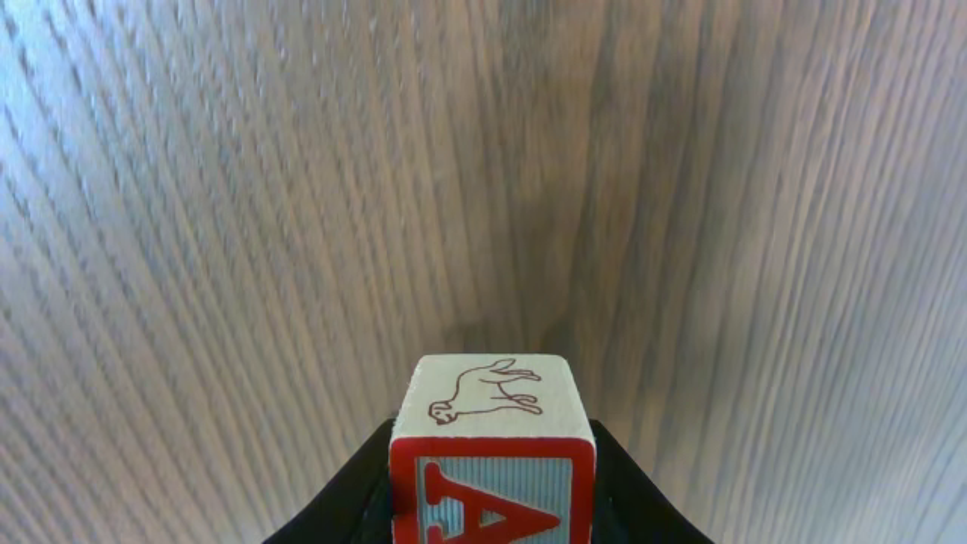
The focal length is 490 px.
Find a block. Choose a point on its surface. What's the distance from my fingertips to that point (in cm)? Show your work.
Where the fingertips would meet: at (482, 446), depth: about 9.5 cm
Block: at (491, 443), depth: about 7.0 cm
Ahead = object depth - fingertip depth = 7.0 - 9.5 = -2.5 cm
Right of the fingertips: about 0.2 cm
Down from the fingertips: about -0.9 cm
Total distance = sqrt(ahead^2 + right^2 + down^2) = sqrt((-2.5)^2 + 0.2^2 + (-0.9)^2) = 2.7 cm
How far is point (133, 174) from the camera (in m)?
0.088
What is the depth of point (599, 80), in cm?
10.7
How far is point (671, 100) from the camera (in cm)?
11.5
